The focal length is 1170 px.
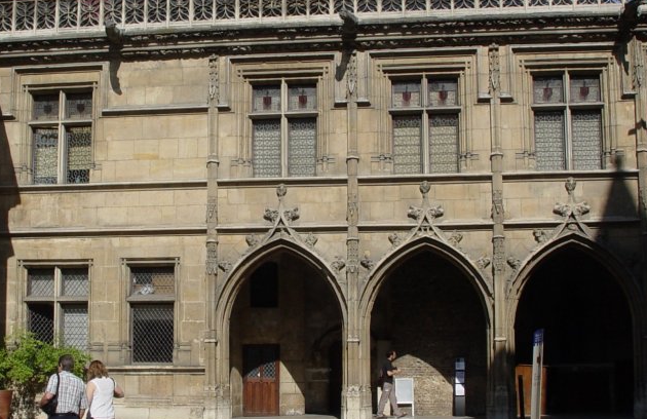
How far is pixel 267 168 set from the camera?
21190 millimetres

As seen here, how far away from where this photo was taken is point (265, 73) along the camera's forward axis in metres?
21.2

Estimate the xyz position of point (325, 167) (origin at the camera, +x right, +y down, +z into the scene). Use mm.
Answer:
(28, -740, 20801)

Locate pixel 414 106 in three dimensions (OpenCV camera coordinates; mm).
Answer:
(1634, -1856, 21011)

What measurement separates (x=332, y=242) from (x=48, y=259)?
16.9 feet

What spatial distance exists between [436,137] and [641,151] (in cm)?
354

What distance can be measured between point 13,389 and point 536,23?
1119 centimetres

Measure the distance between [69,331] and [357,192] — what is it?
19.0ft

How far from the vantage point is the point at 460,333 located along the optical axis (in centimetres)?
2200

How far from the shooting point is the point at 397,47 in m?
20.9

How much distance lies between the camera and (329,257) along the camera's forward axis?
67.3 ft

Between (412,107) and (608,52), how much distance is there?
141 inches

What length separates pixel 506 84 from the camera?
67.9 ft

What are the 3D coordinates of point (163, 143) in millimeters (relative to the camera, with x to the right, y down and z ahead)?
(-2890, -1199, 21160)

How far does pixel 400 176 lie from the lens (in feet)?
67.4

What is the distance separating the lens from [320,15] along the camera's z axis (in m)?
21.0

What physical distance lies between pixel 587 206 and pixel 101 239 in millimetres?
8612

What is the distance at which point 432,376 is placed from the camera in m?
21.9
